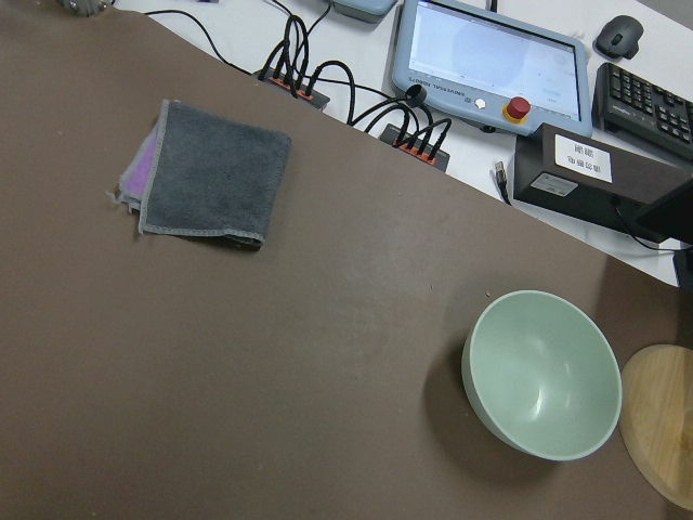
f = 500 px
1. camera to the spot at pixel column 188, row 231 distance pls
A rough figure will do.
42 cm
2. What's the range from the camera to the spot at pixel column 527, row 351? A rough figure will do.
45 cm
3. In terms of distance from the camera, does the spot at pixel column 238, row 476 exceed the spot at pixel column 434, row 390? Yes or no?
No
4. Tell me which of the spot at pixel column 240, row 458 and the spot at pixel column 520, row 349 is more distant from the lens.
The spot at pixel column 520, row 349
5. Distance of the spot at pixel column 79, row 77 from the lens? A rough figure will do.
47 cm
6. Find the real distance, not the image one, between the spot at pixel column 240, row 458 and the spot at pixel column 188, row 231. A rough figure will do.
19 cm
